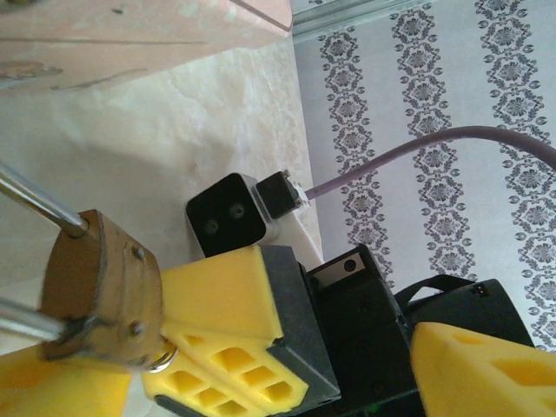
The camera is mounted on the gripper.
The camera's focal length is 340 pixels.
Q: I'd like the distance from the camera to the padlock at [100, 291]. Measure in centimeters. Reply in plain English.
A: The photo places the padlock at [100, 291] at a depth of 6.6 centimeters.
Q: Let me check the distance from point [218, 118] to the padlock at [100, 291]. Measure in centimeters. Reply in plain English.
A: A string stretched from point [218, 118] to the padlock at [100, 291] would measure 21.3 centimeters.
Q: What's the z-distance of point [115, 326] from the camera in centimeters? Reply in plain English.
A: The distance from the camera to point [115, 326] comes out to 6.9 centimeters.
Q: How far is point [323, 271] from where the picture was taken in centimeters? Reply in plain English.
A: Point [323, 271] has a depth from the camera of 16.8 centimeters.
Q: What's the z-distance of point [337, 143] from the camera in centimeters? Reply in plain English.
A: From the viewpoint of this photo, point [337, 143] is 64.3 centimeters away.
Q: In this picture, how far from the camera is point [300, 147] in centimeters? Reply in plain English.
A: The distance from the camera to point [300, 147] comes out to 52.6 centimeters.
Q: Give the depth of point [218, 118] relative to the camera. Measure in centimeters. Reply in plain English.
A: In camera coordinates, point [218, 118] has a depth of 26.1 centimeters.
